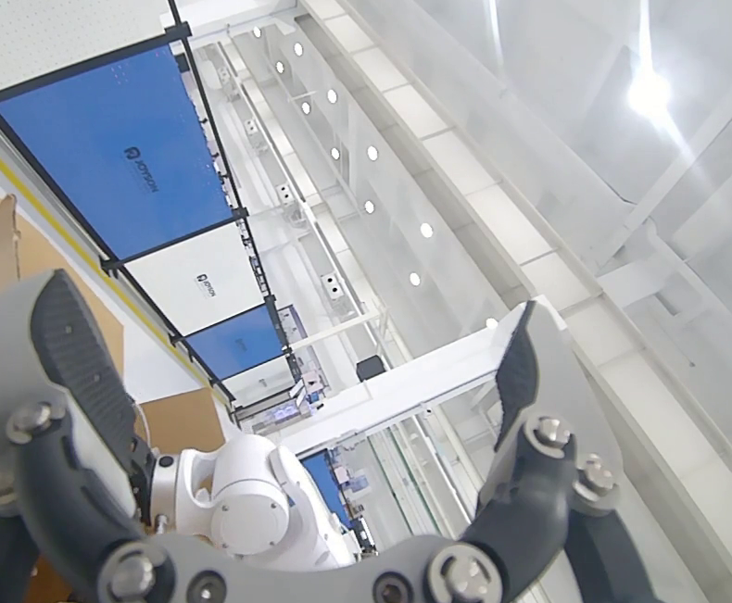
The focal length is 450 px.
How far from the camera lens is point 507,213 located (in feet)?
31.70

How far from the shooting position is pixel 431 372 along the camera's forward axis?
342.89 inches

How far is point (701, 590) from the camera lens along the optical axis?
27.407ft

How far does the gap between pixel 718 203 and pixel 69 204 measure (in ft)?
28.86

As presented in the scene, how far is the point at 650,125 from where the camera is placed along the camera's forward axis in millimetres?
7737

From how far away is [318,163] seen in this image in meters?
11.71

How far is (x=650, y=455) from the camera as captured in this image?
8.40 metres

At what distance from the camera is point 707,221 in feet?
24.90

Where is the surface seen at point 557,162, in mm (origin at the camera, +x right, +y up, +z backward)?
(3780, 2775, -9246)

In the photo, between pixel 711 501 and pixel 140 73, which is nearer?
pixel 140 73

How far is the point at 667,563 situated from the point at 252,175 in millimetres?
11574

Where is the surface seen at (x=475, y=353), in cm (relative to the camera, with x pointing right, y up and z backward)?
(207.3, -98.2, -890.2)

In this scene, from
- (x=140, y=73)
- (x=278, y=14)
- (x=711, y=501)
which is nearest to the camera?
(x=140, y=73)

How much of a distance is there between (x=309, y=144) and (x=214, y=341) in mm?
8474

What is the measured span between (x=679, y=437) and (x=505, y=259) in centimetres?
421.9

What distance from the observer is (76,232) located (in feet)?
8.79

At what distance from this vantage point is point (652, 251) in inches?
344.14

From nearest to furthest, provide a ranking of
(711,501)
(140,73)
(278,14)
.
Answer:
(140,73) < (711,501) < (278,14)

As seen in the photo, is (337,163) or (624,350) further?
(337,163)

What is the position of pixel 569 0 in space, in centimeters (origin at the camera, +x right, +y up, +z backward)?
(351.8, 520.4, -773.7)

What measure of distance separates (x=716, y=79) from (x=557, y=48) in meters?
2.76

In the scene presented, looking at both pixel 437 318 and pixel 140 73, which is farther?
pixel 437 318

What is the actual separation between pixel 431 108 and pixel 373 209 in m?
2.77
